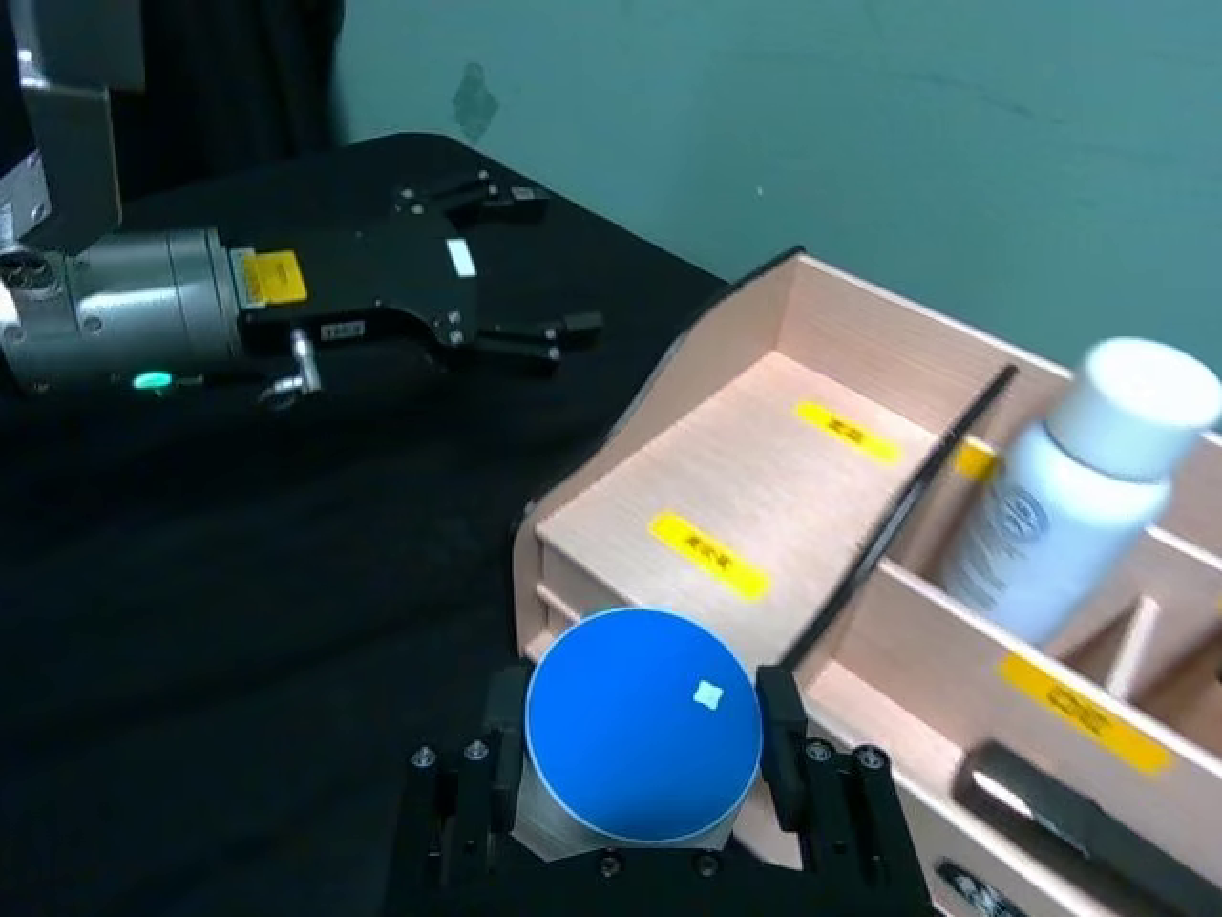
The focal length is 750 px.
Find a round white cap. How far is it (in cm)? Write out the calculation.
Pixel: (1138, 402)
Endpoints: (1100, 471), (1175, 349)
Apparent size = sqrt((1175 - 1100)**2 + (471 - 349)**2) = 143 px
Physical size ~ 4.0 cm
Distance from the camera = focal length * physical size / apparent size = 750 * 4.0 / 143 = 21.0 cm
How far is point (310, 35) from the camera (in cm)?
82.4
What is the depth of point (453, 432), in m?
0.447
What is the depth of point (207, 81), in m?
0.819
